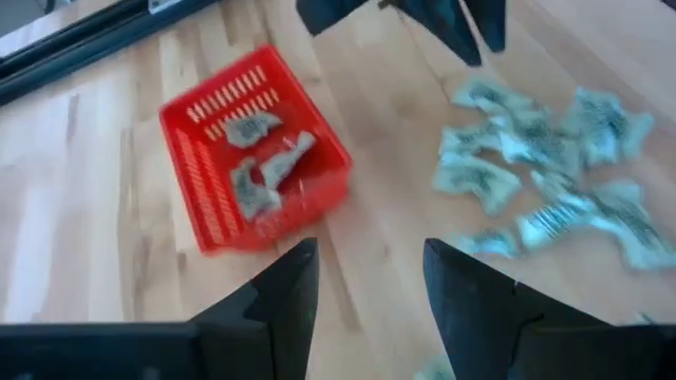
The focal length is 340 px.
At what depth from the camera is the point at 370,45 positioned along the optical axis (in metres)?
0.334

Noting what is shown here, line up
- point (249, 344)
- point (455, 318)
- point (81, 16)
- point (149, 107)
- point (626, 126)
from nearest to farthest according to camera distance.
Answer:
1. point (249, 344)
2. point (455, 318)
3. point (626, 126)
4. point (149, 107)
5. point (81, 16)

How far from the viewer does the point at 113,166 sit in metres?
0.353

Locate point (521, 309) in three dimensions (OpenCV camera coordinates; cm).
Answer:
(3.3, 2.1, 6.2)

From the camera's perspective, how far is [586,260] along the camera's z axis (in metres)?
0.209

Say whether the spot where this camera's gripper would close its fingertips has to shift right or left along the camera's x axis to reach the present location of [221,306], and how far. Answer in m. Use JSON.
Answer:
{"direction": "left", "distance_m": 0.033}

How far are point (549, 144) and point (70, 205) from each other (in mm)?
437

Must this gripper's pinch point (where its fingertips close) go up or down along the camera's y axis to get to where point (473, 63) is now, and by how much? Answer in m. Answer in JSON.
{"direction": "up", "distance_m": 0.106}

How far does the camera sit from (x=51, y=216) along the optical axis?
0.345m

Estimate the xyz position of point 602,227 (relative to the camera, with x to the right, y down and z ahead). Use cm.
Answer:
(16.1, 2.1, 20.8)

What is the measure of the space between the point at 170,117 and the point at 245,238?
0.137 meters

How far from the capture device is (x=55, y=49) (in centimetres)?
46.6

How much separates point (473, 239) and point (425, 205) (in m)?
0.051

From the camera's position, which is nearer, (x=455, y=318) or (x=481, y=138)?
(x=455, y=318)

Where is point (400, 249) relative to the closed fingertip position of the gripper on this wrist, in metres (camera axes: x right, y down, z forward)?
(0.032, 0.020, 0.133)

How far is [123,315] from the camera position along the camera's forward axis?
276 mm

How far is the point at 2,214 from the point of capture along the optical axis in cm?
36.4

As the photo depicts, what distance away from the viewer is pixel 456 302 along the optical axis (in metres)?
0.082

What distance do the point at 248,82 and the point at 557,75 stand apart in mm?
255

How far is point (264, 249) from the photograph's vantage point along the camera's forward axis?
26.7cm

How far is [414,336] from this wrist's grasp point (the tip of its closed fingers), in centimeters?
13.3

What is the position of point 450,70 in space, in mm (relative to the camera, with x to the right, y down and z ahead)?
(95, -108, 297)

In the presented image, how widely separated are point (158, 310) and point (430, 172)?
0.785ft

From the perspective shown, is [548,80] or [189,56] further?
[189,56]

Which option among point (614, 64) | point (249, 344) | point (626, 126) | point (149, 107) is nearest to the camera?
point (249, 344)

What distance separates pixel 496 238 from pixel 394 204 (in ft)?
0.247

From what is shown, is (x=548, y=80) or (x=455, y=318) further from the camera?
(x=548, y=80)
